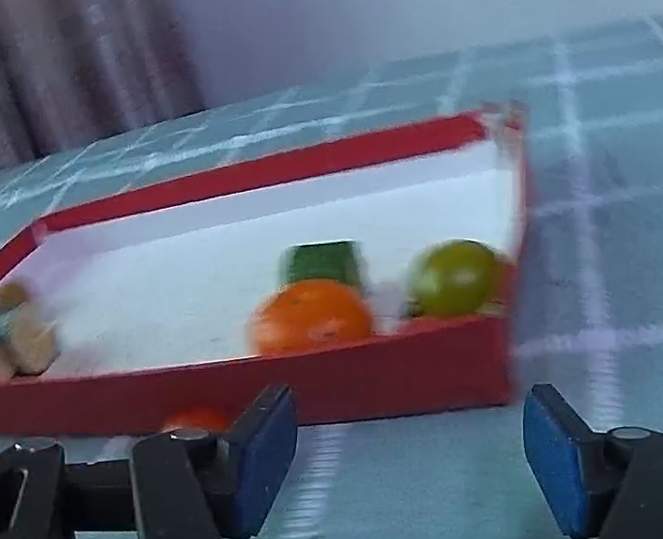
(1) Estimate how far from the lens pixel column 6, row 248 is. Round it. Tell me briefly.
Solution: 42 cm, roughly.
(2) Please report the distance between the lens and pixel column 2, row 97. Round it. Tell me briefly.
Solution: It's 111 cm away.
(3) From the camera, how far is pixel column 26, row 441? Round it. Tell me briefly.
Solution: Somewhere near 28 cm.
(4) So how far is pixel column 201, row 451 from pixel column 26, row 441? Round it. Tell me briefly.
Solution: Estimated: 22 cm.
(5) I want to know how far pixel column 564, row 318 is from the camera. Round it. Tell me briefly.
Solution: 24 cm or so.
